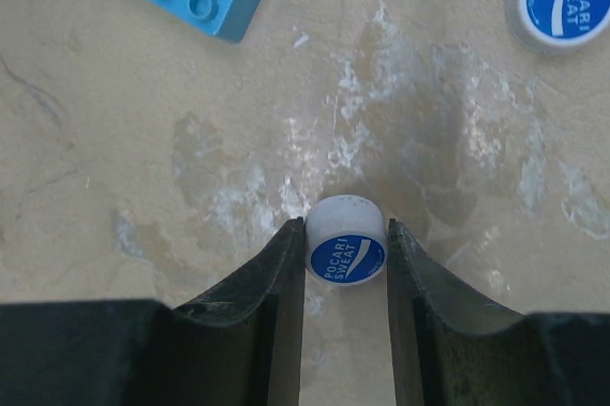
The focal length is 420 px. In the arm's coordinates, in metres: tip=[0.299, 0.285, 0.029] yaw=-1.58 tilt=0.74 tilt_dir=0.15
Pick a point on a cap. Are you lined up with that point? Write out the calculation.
Cap: pixel (563, 2)
Spot straight below the gripper: (347, 230)
Error right in the image ≈ 0.067 m
Error up in the image ≈ 0.074 m
Image right, in the arm's axes = (cos(yaw), sin(yaw)) = (cos(-1.58), sin(-1.58)) = (-0.009, -1.000)
Image up, in the arm's axes = (-sin(yaw), cos(yaw)) = (1.000, -0.009)
Move = error right * image right + error up * image up = 0.067 * (-0.009, -1.000) + 0.074 * (1.000, -0.009) = (0.073, -0.068) m
Goal = tip + move = (0.299, 0.285) + (0.073, -0.068) = (0.372, 0.217) m
Distance to move = sqrt(0.073^2 + (-0.068)^2) = 0.100 m
Lined up (within 0.02 m)? 0.100 >= 0.02, so no
